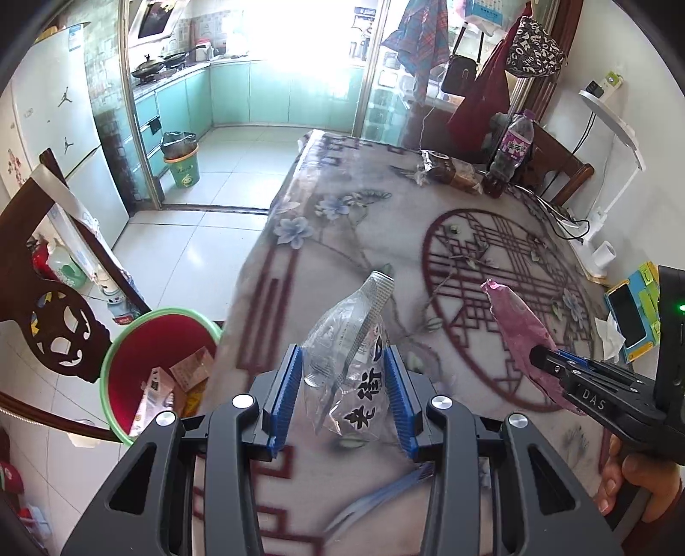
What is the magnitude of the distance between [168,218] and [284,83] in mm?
1622

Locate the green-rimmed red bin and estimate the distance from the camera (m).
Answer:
(159,347), 0.380 m

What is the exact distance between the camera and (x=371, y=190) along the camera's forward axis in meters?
0.470

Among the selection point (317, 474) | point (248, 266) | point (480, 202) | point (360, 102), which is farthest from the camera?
point (360, 102)

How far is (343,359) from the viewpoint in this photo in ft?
0.336

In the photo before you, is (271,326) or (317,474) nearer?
(317,474)

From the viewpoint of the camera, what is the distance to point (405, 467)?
220 mm

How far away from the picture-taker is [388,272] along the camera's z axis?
1.184 ft

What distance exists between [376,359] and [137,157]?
1.778 metres

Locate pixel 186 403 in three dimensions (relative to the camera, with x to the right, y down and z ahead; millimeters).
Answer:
(-283, 208, 380)

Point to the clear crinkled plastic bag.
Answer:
(351, 355)

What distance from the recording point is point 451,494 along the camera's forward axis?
4.3 centimetres

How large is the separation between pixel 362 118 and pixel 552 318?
3.411 feet

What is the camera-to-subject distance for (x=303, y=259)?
0.352 meters

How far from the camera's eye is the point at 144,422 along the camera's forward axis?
26.0 centimetres

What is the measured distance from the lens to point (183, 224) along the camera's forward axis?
134.2 centimetres

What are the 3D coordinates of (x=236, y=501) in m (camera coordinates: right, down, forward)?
(-0.023, 0.047, 0.039)

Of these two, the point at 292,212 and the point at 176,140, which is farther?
the point at 176,140

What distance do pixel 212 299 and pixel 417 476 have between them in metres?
1.124
